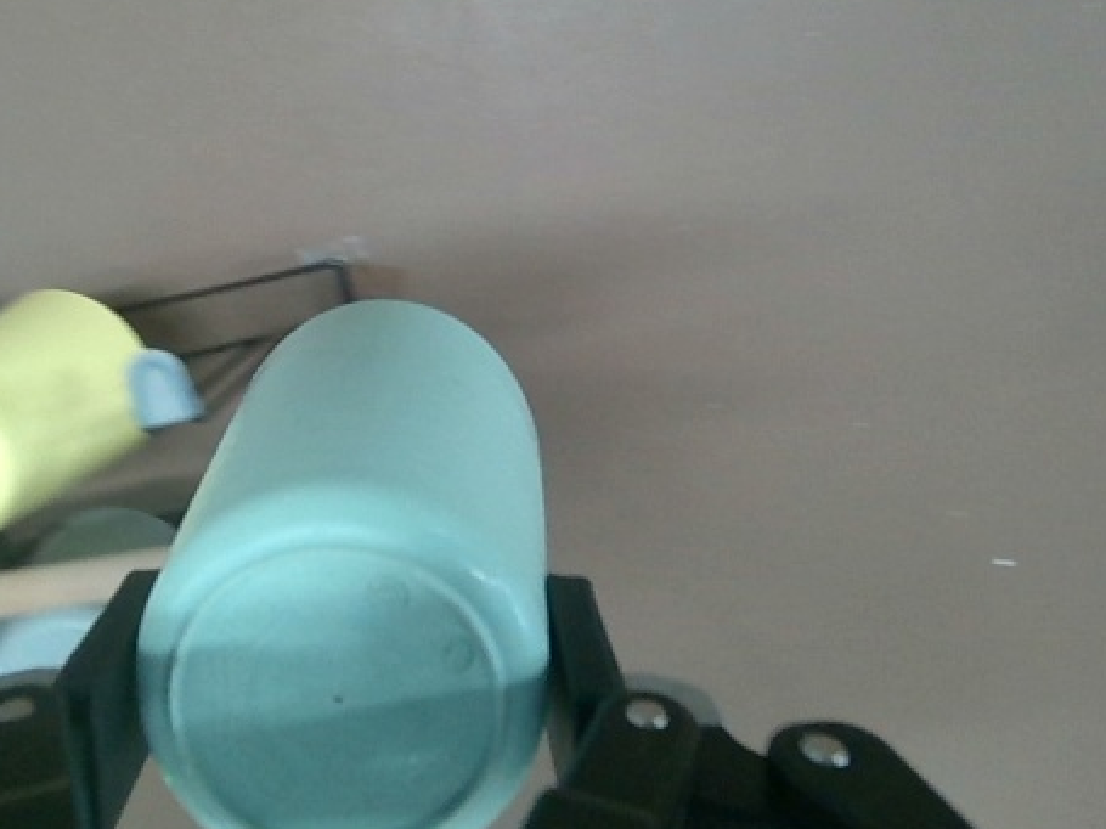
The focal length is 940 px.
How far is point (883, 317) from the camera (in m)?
0.438
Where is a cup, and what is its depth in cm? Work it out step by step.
Location: (341, 652)
Endpoints: (159, 579), (543, 579)
Size in pixels = 543 - 159 = 384 px
Actual size: about 5.2 cm
Depth = focal length * actual size / size in pixels = 940 * 5.2 / 384 = 12.7 cm
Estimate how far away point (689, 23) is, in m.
0.420
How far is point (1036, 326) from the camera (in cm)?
43.3
